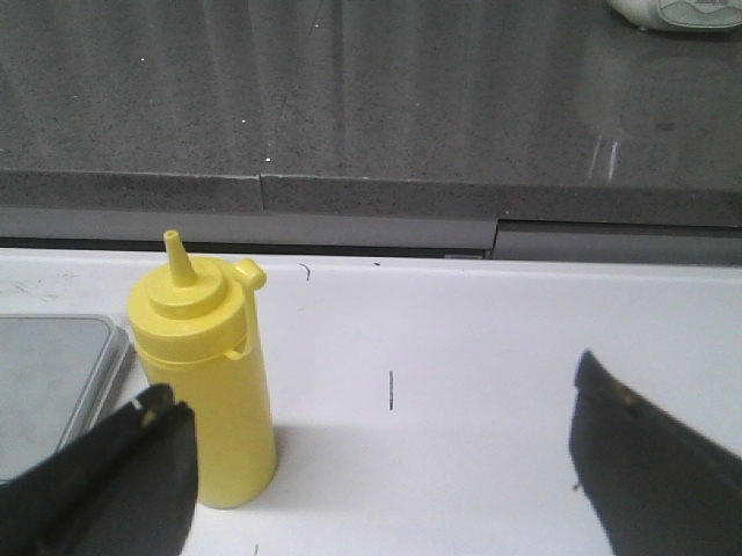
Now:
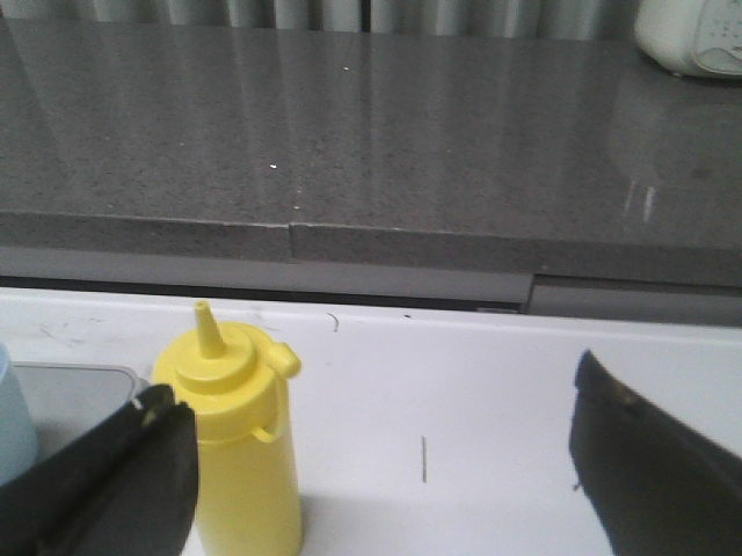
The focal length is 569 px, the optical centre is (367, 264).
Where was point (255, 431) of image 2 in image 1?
[227, 352]
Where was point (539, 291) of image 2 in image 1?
[503, 236]
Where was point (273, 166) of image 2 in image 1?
[243, 121]
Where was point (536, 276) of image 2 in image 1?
[499, 221]
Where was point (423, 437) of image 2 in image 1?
[392, 371]
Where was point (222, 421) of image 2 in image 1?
[194, 343]
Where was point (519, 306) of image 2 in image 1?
[485, 252]
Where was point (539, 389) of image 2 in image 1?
[504, 328]
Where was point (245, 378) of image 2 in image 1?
[216, 304]
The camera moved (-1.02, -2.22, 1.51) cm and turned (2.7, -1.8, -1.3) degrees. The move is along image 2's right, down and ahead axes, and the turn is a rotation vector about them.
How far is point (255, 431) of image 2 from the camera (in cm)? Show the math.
Match in image 1: (227, 352)
Lens distortion: small
Corrected for the turn = (227, 352) rotated by (-2.7, 1.8, 1.3) degrees = (242, 376)
Shift in y = 376 - 431 = -55 px
Pixels from centre = 376 - 264 = 112 px
Depth = (focal length · move down - pixels from centre · move ahead) / shift = (569 · (-2.22) - 112 · 1.51) / (-55) = (-1263.18 - 169.12) / (-55) = -1432.3 / (-55) = 26.0 cm
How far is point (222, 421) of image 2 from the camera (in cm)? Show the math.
Match in image 1: (194, 343)
Lens distortion: small
Corrected for the turn = (194, 343) rotated by (-2.7, 1.8, 1.3) degrees = (210, 366)
Shift in y = 366 - 421 = -55 px
Pixels from centre = 366 - 264 = 102 px
Depth = (focal length · move down - pixels from centre · move ahead) / shift = (569 · (-2.22) - 102 · 1.51) / (-55) = (-1263.18 - 154.02) / (-55) = -1417.2 / (-55) = 25.8 cm
